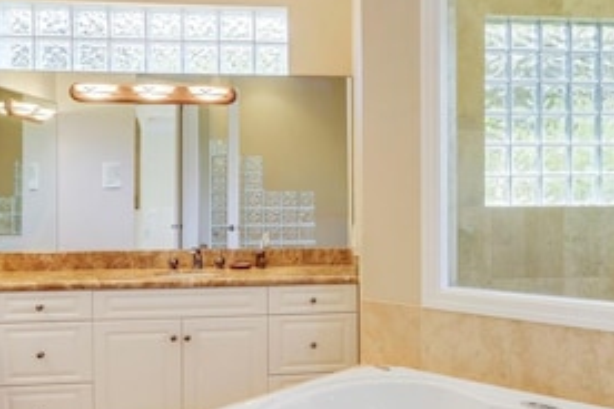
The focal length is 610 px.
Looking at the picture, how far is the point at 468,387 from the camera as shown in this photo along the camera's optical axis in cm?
219

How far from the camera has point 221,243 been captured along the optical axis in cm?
348

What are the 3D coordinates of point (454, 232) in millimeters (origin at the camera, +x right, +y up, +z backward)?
(647, -121, -2569)

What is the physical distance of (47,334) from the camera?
3.11 meters

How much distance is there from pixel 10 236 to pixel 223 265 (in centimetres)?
109

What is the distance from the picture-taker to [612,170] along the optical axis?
273cm

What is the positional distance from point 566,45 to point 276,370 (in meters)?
2.13

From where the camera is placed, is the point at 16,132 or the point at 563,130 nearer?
the point at 563,130

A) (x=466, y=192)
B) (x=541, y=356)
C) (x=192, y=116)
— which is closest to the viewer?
(x=541, y=356)

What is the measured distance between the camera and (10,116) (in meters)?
3.54

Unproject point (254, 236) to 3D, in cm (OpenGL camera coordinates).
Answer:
(-25, -18, -348)

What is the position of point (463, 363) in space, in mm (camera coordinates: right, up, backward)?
(635, -636, -2378)

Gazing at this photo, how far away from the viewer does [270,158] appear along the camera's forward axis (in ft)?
11.4

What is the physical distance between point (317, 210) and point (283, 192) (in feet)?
0.67

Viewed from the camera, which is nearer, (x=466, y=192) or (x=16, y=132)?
(x=466, y=192)

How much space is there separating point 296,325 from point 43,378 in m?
1.17

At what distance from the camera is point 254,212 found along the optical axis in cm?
347

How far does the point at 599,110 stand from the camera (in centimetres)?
276

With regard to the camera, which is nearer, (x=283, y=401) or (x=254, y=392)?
(x=283, y=401)

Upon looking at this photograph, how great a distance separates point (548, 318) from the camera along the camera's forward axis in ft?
6.99

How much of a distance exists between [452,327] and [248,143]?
1.62 meters

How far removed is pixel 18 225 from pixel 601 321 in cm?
293

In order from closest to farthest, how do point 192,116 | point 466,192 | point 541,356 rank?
point 541,356, point 466,192, point 192,116
